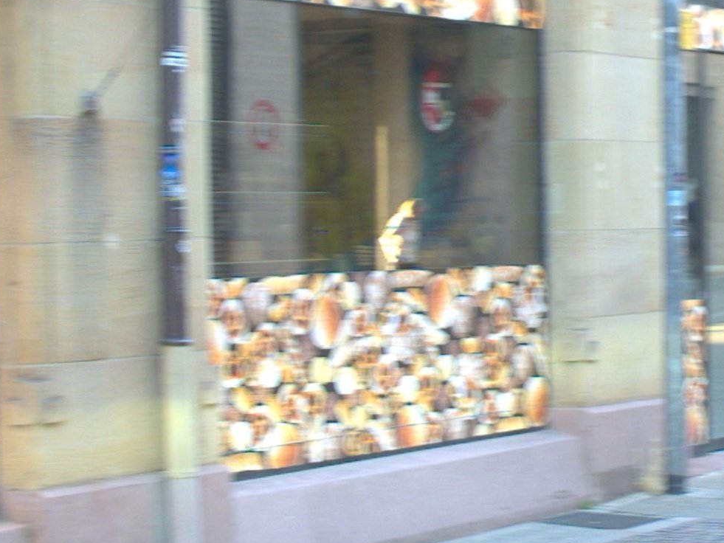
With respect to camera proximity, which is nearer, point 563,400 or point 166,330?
point 166,330

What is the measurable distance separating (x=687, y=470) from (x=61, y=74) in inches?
200

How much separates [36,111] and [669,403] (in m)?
4.95

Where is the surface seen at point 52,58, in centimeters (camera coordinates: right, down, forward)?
(-110, -75, 902)

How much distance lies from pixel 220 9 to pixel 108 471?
1.85 meters

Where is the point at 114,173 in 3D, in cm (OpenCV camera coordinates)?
(-90, -36, 924)

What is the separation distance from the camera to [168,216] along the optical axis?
9477 mm

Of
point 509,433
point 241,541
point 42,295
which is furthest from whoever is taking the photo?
point 509,433

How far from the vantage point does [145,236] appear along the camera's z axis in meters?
9.40

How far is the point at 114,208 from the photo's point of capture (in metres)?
9.23

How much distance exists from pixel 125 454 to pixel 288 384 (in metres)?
1.37

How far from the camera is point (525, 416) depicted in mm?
12177

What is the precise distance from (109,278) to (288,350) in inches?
55.6

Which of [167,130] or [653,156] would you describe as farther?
[653,156]

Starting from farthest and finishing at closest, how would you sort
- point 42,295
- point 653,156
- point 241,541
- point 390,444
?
point 653,156, point 390,444, point 241,541, point 42,295

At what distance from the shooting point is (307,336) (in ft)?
35.1

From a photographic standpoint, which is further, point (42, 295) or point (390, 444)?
point (390, 444)

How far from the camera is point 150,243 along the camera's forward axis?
9431 millimetres

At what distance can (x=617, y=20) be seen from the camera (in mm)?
12512

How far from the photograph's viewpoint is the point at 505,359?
472 inches

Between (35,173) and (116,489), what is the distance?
3.90ft

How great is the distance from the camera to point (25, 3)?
9052 mm

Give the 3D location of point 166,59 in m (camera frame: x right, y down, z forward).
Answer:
(-0.73, -0.79, 9.50)
